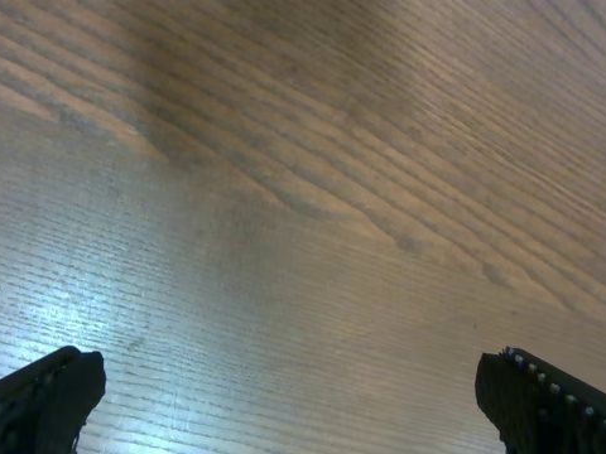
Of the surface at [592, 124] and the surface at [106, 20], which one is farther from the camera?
The surface at [592, 124].

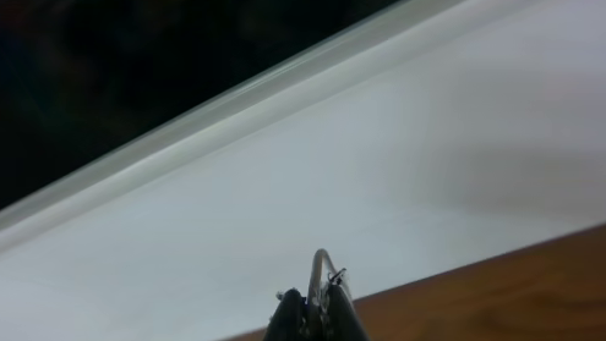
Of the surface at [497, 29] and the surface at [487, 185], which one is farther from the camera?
The surface at [487, 185].

